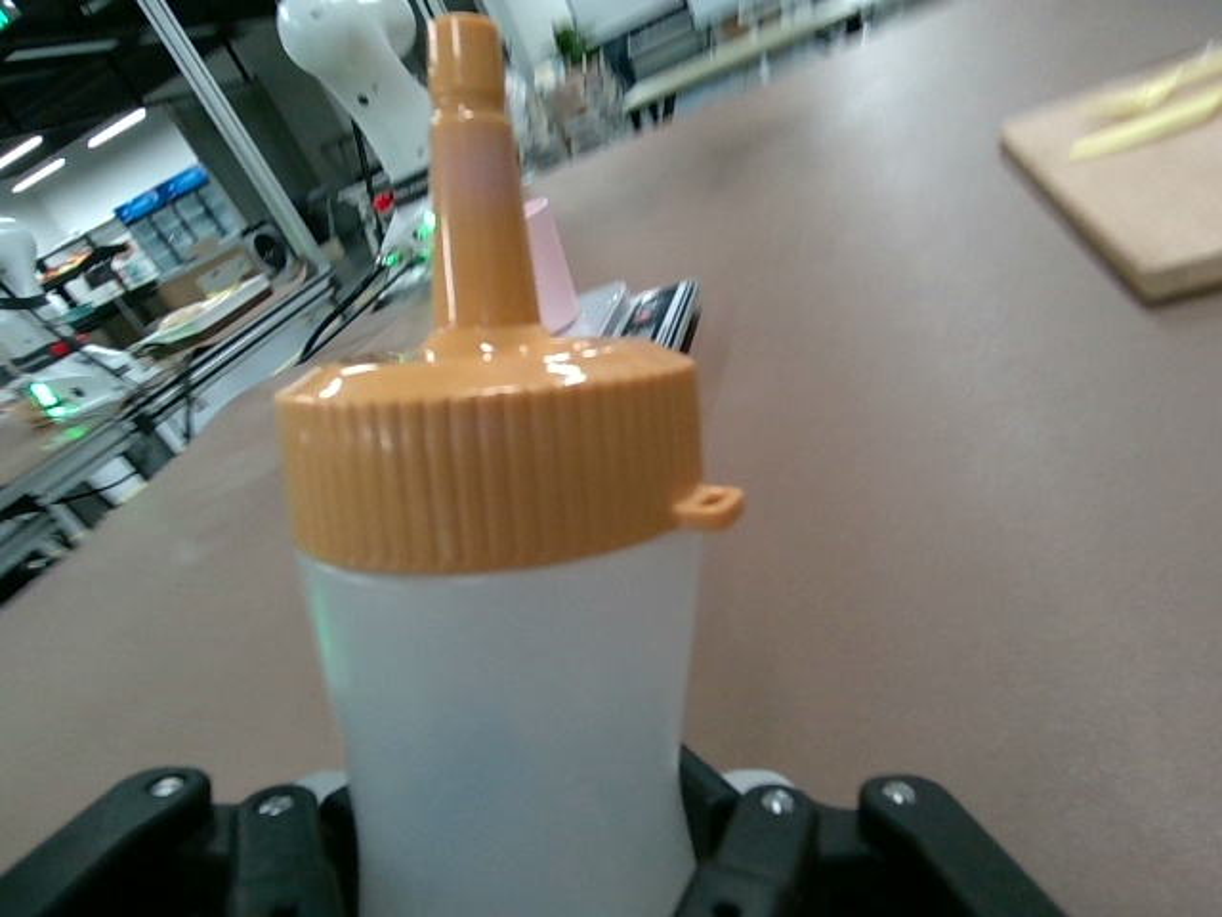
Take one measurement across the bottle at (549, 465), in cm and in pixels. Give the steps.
Physical span ≈ 5.7 cm
Opposite edges: (291, 505), (697, 443)
Apparent span = √((697 - 291)² + (505 - 443)²) = 411 px
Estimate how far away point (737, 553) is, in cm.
30.8
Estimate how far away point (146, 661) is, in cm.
44.7
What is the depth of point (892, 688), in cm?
22.6
